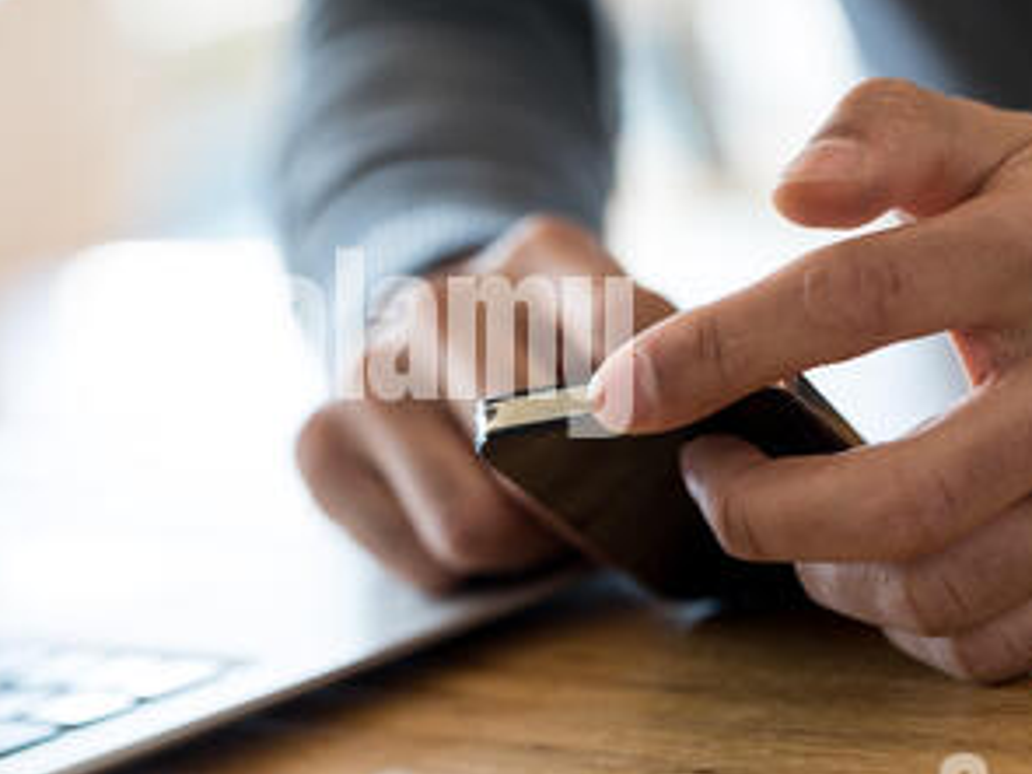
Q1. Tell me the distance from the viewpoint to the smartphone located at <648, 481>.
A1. 55.5 centimeters

